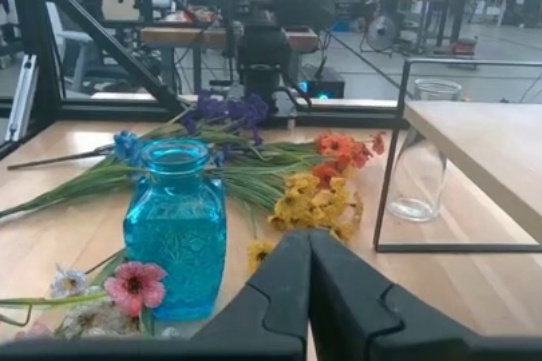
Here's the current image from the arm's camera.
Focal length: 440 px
how much further does the gripper need to advance to be level with the blue vase at (175, 223) 154 millimetres
The blue vase at (175, 223) - right of the hand or not? (yes/no) no
